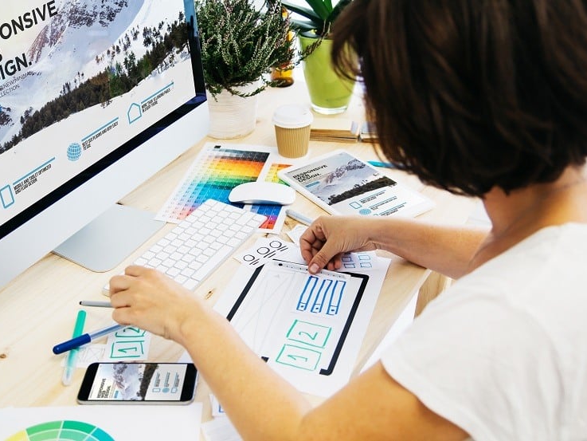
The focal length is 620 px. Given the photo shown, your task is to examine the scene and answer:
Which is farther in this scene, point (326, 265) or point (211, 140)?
point (211, 140)

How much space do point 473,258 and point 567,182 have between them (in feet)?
0.57

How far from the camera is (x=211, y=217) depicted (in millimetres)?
1148

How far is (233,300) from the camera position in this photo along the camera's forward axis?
3.12 ft

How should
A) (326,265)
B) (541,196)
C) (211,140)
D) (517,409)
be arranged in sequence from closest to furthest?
(517,409) → (541,196) → (326,265) → (211,140)

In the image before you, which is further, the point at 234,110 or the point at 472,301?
the point at 234,110

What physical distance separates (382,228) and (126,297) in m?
0.43

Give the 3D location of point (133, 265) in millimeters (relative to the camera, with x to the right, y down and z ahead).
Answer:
(-233, 66, 900)

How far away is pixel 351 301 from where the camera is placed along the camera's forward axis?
94 centimetres

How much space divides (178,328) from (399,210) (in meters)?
0.53

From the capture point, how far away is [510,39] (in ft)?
1.95

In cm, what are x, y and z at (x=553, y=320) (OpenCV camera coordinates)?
(25, 10, 59)

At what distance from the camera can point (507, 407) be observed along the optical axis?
592 mm

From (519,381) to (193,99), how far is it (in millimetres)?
829

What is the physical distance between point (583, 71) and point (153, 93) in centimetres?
72

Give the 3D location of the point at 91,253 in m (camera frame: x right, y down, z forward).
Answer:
(-0.35, 0.06, 1.06)

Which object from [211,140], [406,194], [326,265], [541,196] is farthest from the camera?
[211,140]

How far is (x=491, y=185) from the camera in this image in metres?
0.70

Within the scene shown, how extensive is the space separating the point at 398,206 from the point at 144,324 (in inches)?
21.9

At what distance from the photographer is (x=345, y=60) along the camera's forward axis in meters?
0.72

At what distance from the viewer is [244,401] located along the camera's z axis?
28.2 inches

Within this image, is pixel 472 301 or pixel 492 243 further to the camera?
pixel 492 243

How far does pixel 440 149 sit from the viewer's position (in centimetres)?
66
